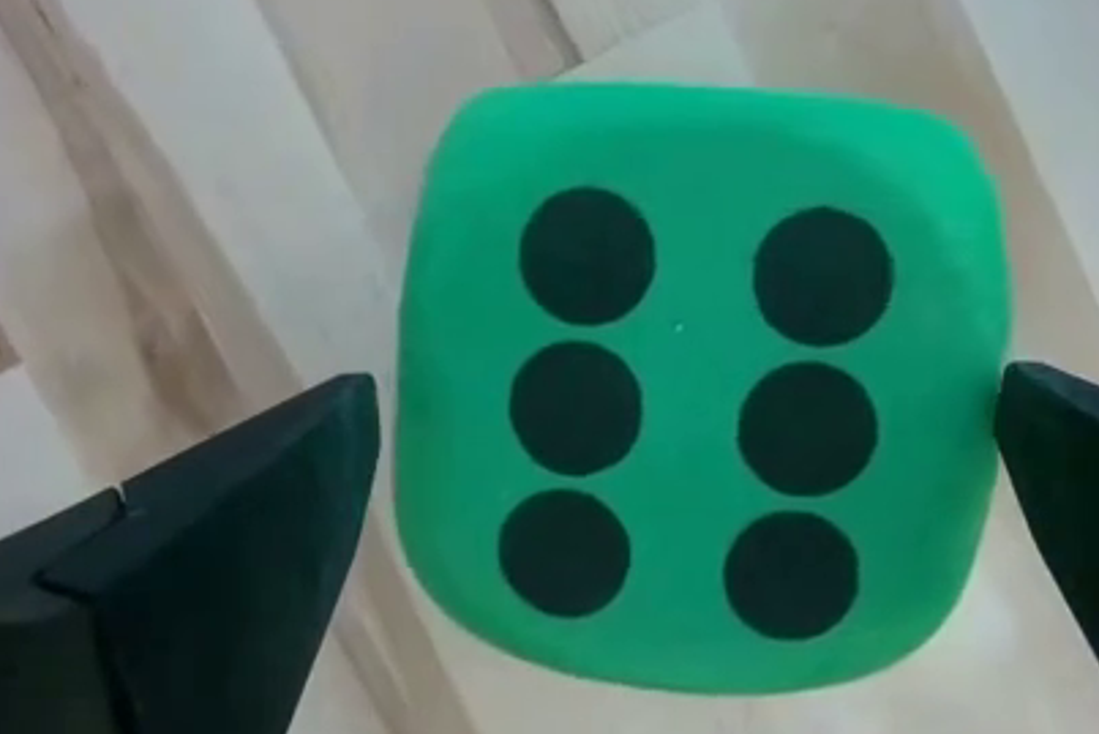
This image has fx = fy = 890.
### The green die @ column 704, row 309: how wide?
0.071m

